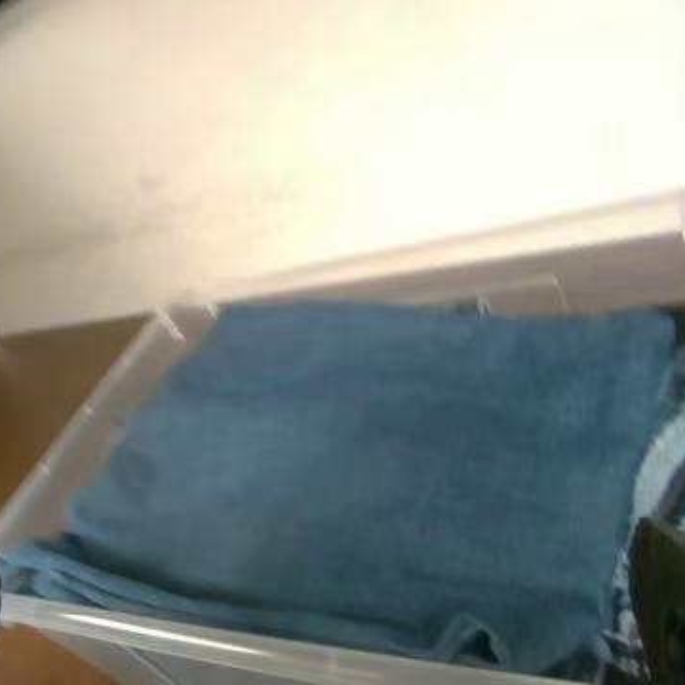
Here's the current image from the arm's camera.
Question: how much distance between gripper fingers and the container at (617,255)
A) 314 mm
B) 157 mm
Answer: A

